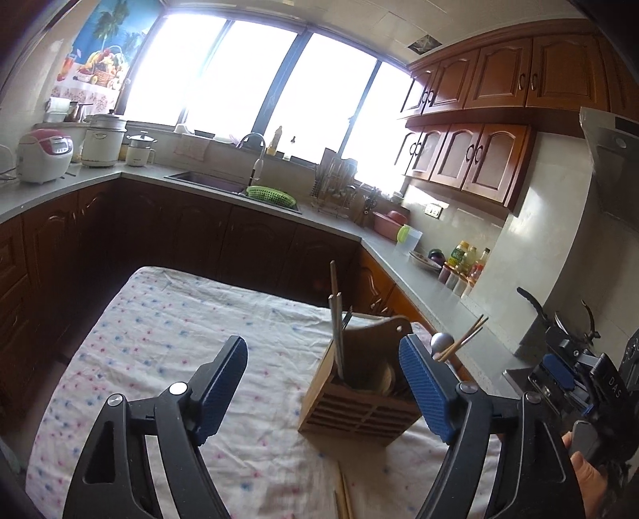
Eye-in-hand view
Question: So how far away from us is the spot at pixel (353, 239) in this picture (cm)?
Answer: 131.4 cm

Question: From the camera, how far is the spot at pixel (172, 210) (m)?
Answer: 1.054 m

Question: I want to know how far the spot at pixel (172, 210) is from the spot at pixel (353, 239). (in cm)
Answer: 97.3 cm

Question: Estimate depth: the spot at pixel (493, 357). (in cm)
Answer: 56.8 cm

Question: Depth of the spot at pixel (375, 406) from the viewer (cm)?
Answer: 25.1 cm

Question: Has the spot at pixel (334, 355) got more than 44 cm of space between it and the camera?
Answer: No

